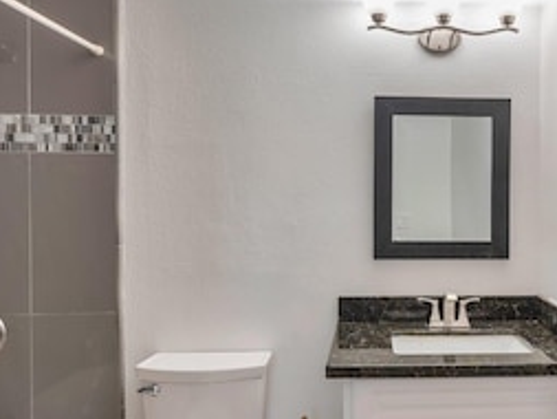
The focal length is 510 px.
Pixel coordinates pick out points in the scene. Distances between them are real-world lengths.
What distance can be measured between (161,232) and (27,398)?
768 mm

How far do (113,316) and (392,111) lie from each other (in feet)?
4.34

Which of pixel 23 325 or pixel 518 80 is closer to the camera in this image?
pixel 518 80

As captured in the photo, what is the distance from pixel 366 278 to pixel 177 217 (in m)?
0.77

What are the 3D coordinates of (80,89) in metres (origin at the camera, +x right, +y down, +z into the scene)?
(-0.68, -0.46, 2.21)

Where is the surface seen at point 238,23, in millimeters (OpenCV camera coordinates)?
(-111, -729, 2116)

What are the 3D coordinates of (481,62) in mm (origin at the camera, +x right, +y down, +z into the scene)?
(832, -598, 1933)

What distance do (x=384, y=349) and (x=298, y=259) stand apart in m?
0.54

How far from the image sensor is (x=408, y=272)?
79.7 inches

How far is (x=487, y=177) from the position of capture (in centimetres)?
193

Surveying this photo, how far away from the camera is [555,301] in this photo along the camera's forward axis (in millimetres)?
1706

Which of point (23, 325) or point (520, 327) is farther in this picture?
point (23, 325)

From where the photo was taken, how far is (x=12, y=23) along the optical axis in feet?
7.32

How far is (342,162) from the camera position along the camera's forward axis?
2.06 meters

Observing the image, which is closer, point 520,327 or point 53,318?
point 520,327

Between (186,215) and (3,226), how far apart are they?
64 centimetres

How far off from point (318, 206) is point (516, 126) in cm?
87

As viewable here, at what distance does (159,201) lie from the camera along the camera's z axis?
2196mm

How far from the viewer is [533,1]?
6.15ft

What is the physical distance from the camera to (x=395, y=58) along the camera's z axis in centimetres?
200

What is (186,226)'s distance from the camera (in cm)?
218
